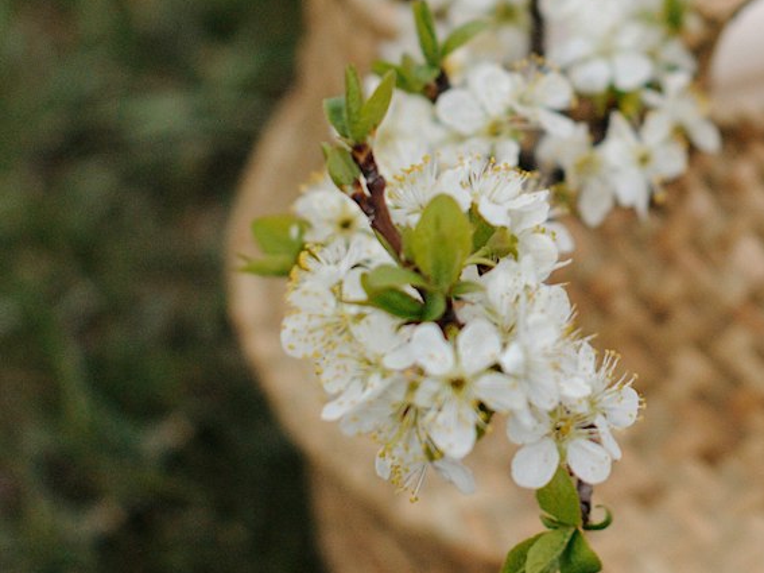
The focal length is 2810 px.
[request] Q: distance between the surface at (186, 267) and the blossom cluster at (443, 314)?
1: 12.4cm 2: 25.3cm 3: 51.4cm
[reply] 3
[request] What distance is the blossom cluster at (443, 314) from the camera at?
1: 61.1cm 2: 131.7cm
[reply] 1
[request] Estimate the depth separation of the surface at (120, 418) relative to the surface at (761, 446).
1: 34.7cm 2: 65.9cm 3: 18.3cm
[reply] 3
